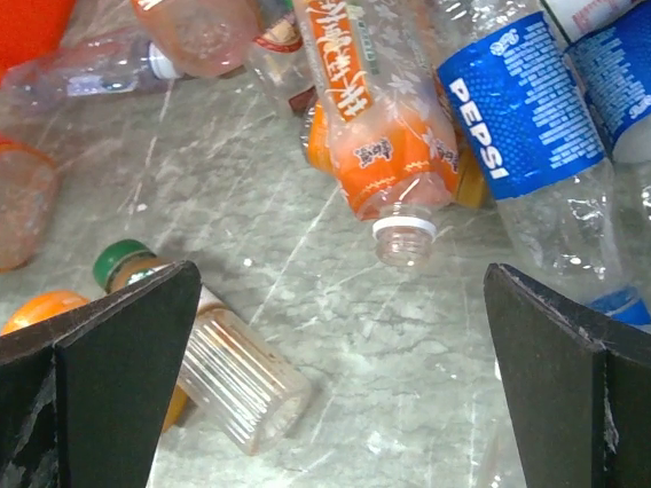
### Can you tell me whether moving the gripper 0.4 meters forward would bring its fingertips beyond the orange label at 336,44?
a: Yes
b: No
a

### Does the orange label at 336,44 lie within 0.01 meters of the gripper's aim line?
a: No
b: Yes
a

